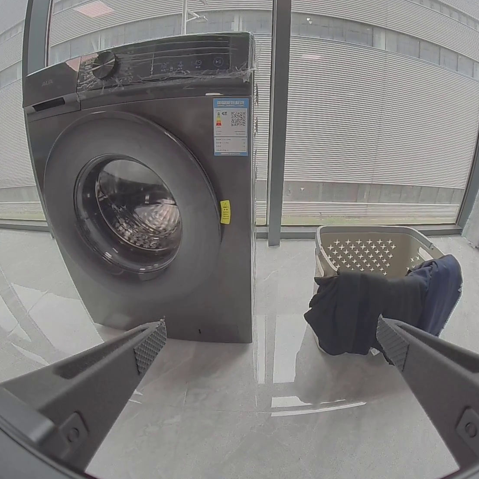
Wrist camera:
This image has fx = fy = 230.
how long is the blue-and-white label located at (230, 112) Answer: 108 mm.
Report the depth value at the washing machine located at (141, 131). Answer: 384 mm.
